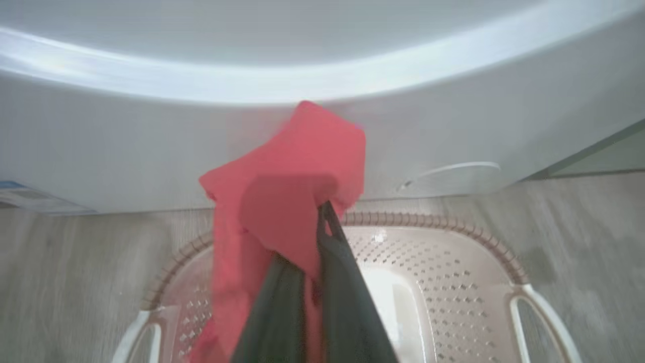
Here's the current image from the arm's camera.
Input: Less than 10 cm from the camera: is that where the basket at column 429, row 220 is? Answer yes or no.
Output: No
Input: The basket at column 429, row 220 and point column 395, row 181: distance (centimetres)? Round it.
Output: 7 cm
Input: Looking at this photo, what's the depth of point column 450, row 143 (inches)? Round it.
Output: 8 in
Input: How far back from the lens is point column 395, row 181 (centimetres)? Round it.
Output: 27 cm
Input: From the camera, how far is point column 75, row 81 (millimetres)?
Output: 118 mm
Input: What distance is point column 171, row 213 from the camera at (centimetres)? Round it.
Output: 34 cm
